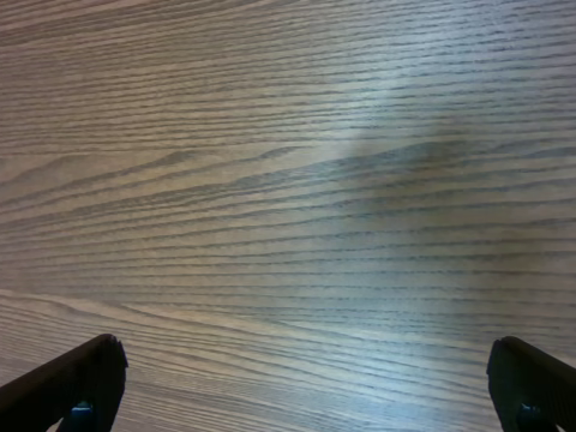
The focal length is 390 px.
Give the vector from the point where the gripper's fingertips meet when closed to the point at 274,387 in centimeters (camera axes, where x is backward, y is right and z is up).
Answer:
(-19.3, -1.4, -9.2)

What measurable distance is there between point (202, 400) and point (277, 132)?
0.728 ft

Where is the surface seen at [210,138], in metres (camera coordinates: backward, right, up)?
(-0.255, -0.050, 0.050)

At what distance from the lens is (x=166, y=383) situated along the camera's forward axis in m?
0.32

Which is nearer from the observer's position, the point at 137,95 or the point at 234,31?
the point at 234,31

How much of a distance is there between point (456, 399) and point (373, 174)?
0.15 meters

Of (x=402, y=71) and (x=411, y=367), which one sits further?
(x=411, y=367)

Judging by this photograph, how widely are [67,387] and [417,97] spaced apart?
0.649ft

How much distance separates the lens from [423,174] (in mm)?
216

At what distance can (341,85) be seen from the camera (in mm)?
219

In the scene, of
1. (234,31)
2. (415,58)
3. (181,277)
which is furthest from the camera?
(181,277)

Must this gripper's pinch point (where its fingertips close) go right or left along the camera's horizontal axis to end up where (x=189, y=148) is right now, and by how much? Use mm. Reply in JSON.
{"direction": "left", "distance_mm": 70}

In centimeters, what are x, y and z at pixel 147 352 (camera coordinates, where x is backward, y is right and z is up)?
(-32.2, -11.4, -11.1)

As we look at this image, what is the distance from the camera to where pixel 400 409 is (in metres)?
0.26

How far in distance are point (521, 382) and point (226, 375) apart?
0.26m

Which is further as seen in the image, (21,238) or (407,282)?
(21,238)

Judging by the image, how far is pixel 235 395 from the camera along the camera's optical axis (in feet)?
0.99

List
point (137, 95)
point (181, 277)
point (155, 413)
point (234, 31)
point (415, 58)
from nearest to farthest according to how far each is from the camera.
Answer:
point (415, 58), point (234, 31), point (137, 95), point (181, 277), point (155, 413)

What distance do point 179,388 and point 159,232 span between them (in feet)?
0.43

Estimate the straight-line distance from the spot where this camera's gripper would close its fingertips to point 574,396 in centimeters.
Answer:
5.4

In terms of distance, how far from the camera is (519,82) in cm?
18.9

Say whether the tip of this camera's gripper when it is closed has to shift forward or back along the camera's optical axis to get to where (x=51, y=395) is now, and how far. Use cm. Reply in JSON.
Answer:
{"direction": "back", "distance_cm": 2.4}

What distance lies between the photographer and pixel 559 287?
0.675 ft

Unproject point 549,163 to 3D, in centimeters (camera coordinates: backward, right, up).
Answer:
(-19.3, 13.5, 2.7)

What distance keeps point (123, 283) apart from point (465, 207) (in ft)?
0.84

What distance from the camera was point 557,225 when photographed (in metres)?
0.20

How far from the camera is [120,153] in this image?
0.28m
